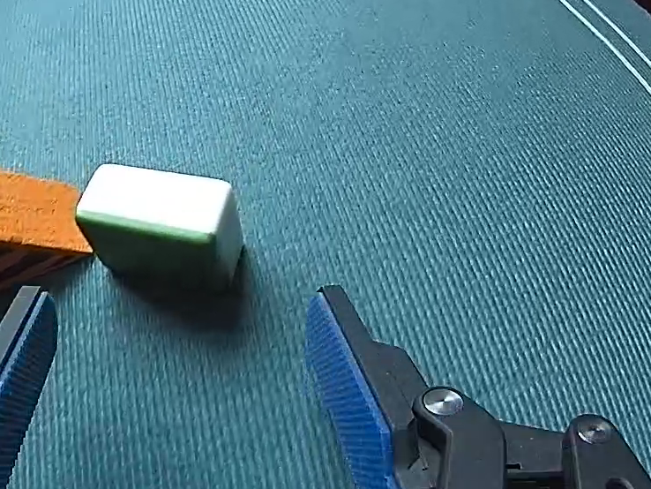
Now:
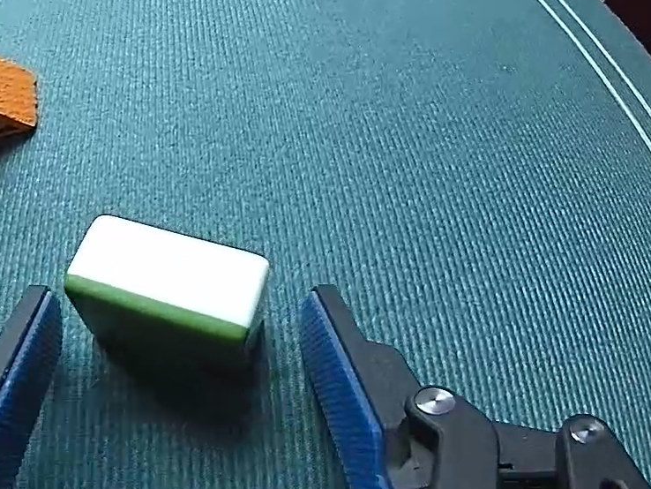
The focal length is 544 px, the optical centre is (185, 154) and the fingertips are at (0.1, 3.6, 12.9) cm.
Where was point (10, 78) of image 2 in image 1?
[54, 201]
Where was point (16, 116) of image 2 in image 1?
[70, 245]
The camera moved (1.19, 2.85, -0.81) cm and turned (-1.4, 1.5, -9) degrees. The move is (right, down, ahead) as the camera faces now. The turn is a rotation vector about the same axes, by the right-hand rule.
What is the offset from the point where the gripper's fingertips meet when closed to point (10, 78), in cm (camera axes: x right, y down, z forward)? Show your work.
Same point in image 1: (54, 201)
Lens distortion: small
Corrected for the turn = (54, 201) rotated by (1.4, -1.5, 9) degrees = (34, 166)
Shift in y = 166 − 78 = 88 px
Pixels from centre = 166 − 154 = 12 px
Depth = (focal length × move down − pixels from centre × move ahead) / shift = (544 × 2.85 − 12 × (-0.81)) / 88 = (1550.4 − (-9.72)) / 88 = 1560.12 / 88 = 17.7 cm
Right of the camera ≈ -6.0 cm
Down from the camera ≈ -2.6 cm
From the fingertips = (right, down, depth) − fingertips = (-6.0, -2.6, 17.7) − (0.1, 3.6, 12.9) = (-6.1, -6.2, 4.8) cm
Between the fingers? no
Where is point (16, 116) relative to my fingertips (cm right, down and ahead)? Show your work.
Same point in image 1: (70, 245)
Lens distortion: small
Corrected for the turn = (70, 245) rotated by (1.4, -1.5, 9) degrees = (44, 212)
Shift in y = 212 − 116 = 96 px
Pixels from centre = 212 − 154 = 58 px
Depth = (focal length × move down − pixels from centre × move ahead) / shift = (544 × 2.85 − 58 × (-0.81)) / 96 = (1550.4 − (-46.98)) / 96 = 1597.38 / 96 = 16.6 cm
Right of the camera ≈ -5.4 cm
Down from the camera ≈ -1.2 cm
From the fingertips = (right, down, depth) − fingertips = (-5.4, -1.2, 16.6) − (0.1, 3.6, 12.9) = (-5.5, -4.8, 3.7) cm
Between the fingers? no
